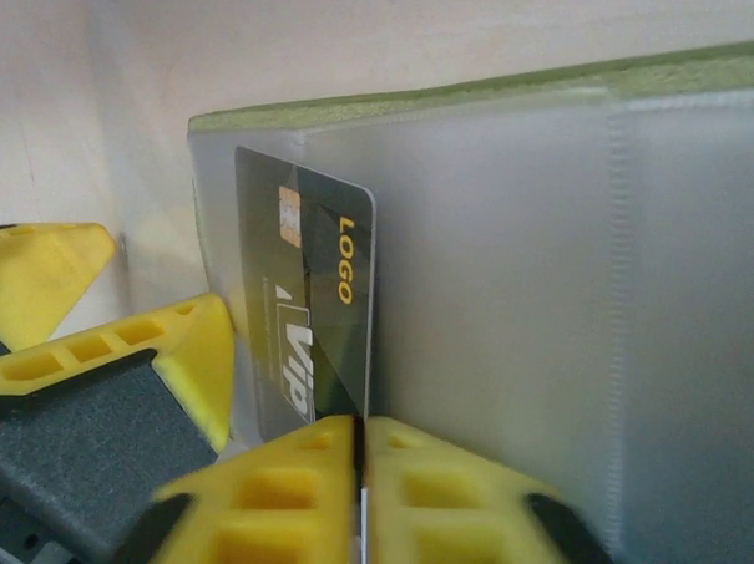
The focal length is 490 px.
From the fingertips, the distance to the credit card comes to 1.8 inches.
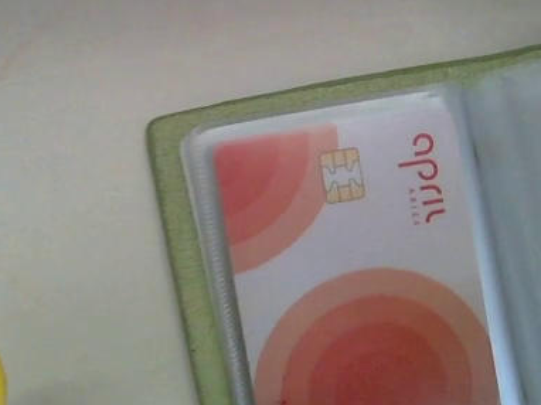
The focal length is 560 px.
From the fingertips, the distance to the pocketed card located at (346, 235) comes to 1.4 inches.
